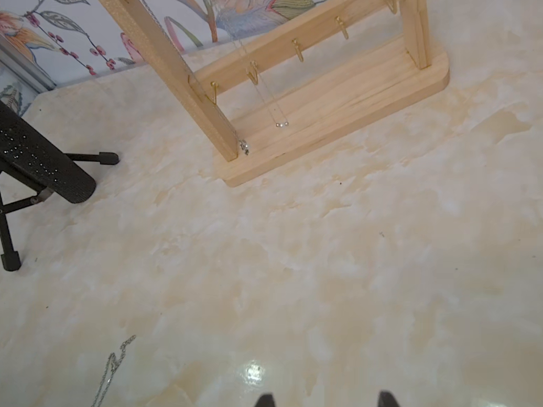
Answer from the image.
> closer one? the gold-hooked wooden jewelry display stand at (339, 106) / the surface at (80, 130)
the gold-hooked wooden jewelry display stand at (339, 106)
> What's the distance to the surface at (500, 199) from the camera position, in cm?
23.3 centimeters
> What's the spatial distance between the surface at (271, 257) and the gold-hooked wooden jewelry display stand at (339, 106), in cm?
15.3 centimeters
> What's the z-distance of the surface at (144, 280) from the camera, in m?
0.361 meters
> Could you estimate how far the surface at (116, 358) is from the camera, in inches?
12.8 inches
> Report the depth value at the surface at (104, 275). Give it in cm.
39.2 centimeters
